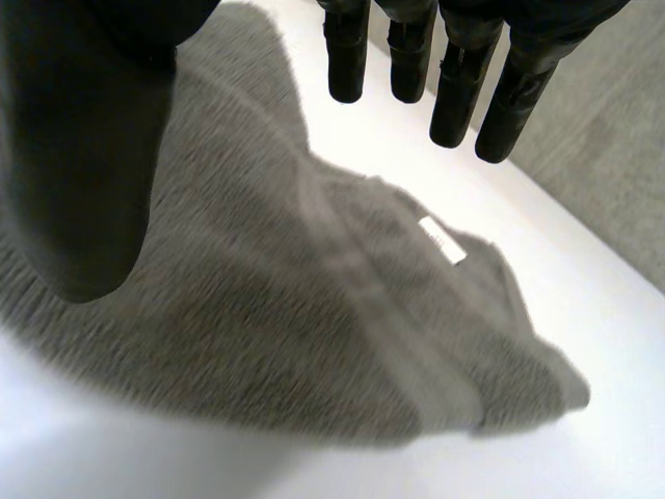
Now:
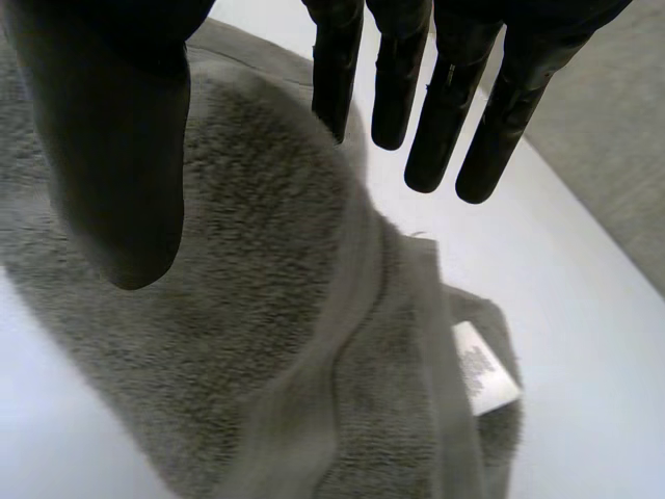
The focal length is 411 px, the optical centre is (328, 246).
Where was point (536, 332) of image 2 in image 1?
[518, 282]
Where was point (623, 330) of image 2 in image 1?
[578, 267]
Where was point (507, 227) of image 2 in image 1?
[470, 196]
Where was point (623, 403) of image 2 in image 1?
[595, 327]
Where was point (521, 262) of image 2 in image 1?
[489, 225]
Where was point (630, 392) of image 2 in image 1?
[597, 317]
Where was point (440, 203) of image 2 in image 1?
[412, 183]
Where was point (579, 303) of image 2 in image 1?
[541, 251]
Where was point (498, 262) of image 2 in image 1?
[472, 228]
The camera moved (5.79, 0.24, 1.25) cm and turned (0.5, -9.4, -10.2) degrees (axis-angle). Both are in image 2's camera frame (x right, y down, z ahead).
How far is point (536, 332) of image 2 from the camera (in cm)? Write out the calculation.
Same point in image 1: (518, 282)
Lens distortion: small
With the camera's turn undone = (518, 282) rotated by (-0.5, 9.4, 10.2) degrees = (596, 332)
Parallax in x = 596 - 536 = 60 px
Pixels from centre = 596 - 328 = 268 px
Depth = (focal length × move right - pixels from centre × move ahead) / parallax = (411 × 5.79 - 268 × 1.25) / 60 = (2379.69 - 335) / 60 = 2044.69 / 60 = 34.1 cm
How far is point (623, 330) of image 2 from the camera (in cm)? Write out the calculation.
Same point in image 1: (578, 267)
Lens distortion: small
With the camera's turn undone = (578, 267) rotated by (-0.5, 9.4, 10.2) degrees = (672, 329)
Parallax in x = 672 - 623 = 49 px
Pixels from centre = 672 - 328 = 344 px
Depth = (focal length × move right - pixels from centre × move ahead) / parallax = (411 × 5.79 - 344 × 1.25) / 49 = (2379.69 - 430) / 49 = 1949.69 / 49 = 39.8 cm
